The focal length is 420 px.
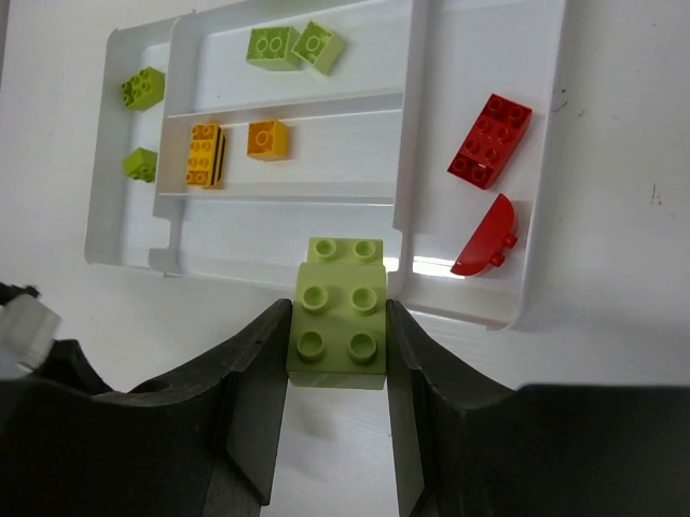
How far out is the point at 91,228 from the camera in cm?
47.4

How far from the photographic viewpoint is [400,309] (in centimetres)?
13.0

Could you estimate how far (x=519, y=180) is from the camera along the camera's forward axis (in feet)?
1.004

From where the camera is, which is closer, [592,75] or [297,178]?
[592,75]

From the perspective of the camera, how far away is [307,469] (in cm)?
37.5

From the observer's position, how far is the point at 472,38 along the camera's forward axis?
0.328 metres

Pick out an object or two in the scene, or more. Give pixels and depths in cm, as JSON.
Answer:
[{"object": "lime green brick", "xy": [341, 344], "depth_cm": 13.4}]

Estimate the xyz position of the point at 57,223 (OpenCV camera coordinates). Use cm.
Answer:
(-40.4, -4.3, 57.0)

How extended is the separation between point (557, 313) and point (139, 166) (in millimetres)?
426

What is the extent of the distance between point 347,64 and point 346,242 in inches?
10.22

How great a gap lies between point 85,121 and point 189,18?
0.234 meters

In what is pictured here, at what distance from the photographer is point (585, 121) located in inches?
11.44

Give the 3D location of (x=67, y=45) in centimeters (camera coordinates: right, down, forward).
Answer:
(-39.9, -29.2, 58.2)

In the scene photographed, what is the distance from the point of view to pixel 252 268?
411mm

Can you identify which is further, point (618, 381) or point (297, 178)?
point (297, 178)

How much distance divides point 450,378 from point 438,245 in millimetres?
257

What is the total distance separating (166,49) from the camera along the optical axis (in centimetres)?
48.5

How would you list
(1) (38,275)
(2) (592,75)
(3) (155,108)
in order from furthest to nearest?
1. (1) (38,275)
2. (3) (155,108)
3. (2) (592,75)
